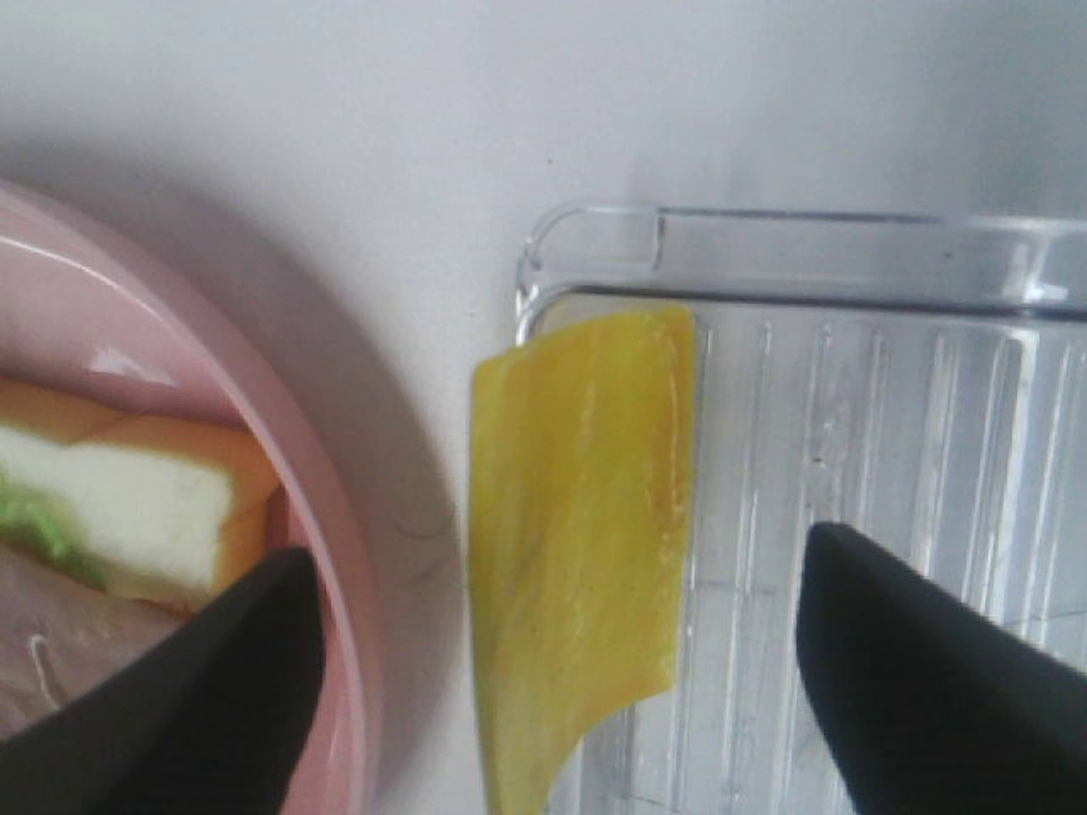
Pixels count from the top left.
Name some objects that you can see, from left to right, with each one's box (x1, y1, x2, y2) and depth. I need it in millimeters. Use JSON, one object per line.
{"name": "pink bowl", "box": [0, 182, 380, 815], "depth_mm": 181}
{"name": "white bread slice", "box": [0, 377, 279, 611], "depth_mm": 167}
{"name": "green lettuce", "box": [0, 474, 105, 589], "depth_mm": 176}
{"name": "ham slice", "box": [0, 545, 183, 739], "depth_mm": 170}
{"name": "clear plastic tray", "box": [518, 205, 1087, 815], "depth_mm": 159}

